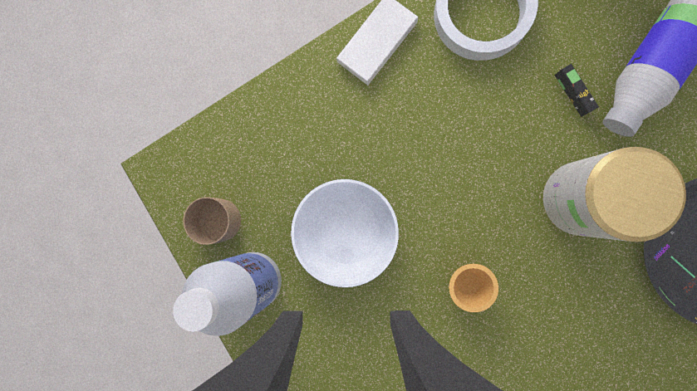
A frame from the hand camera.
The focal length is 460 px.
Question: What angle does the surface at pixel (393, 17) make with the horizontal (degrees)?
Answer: roughly 0 degrees

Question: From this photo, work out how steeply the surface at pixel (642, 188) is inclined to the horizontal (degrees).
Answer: roughly 0 degrees

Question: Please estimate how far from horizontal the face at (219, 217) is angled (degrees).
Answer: roughly 0 degrees

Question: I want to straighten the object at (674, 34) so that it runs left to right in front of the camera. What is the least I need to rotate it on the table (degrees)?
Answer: roughly 57 degrees

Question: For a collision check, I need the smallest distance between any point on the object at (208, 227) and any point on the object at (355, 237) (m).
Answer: roughly 0.063 m

